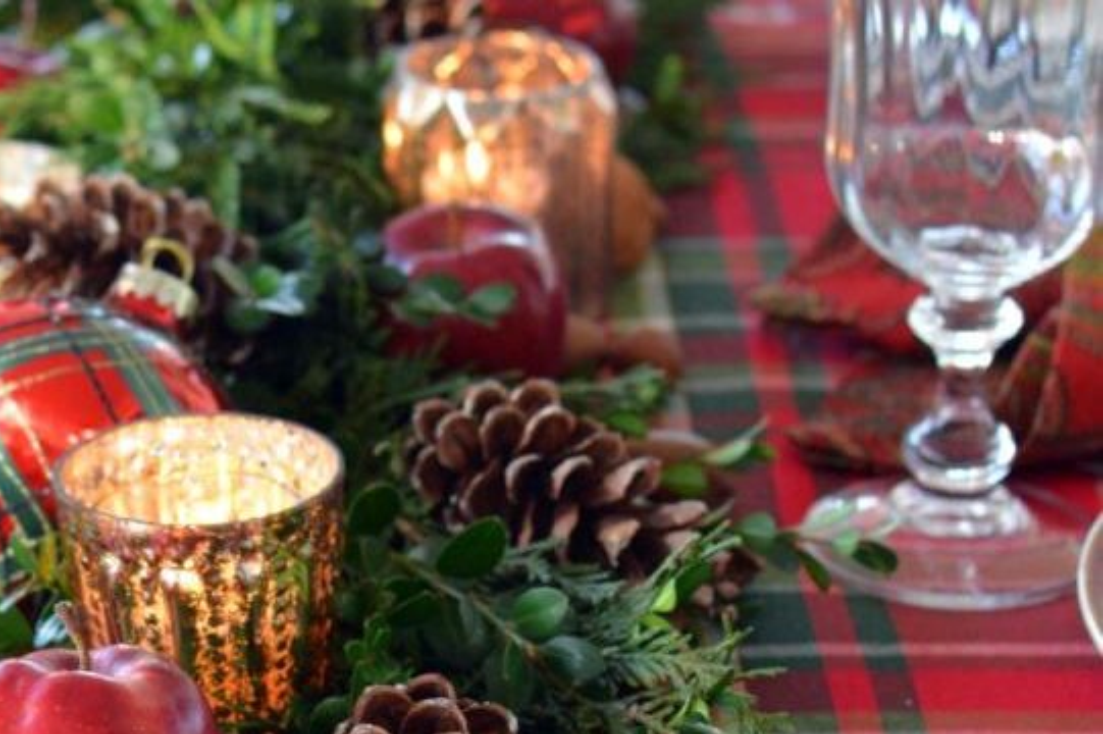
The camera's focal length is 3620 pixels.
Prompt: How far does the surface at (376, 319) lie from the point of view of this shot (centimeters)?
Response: approx. 108cm

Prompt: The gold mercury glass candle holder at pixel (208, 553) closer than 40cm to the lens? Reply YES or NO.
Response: NO

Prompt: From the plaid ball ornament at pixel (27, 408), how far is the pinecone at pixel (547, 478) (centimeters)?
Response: approx. 14cm

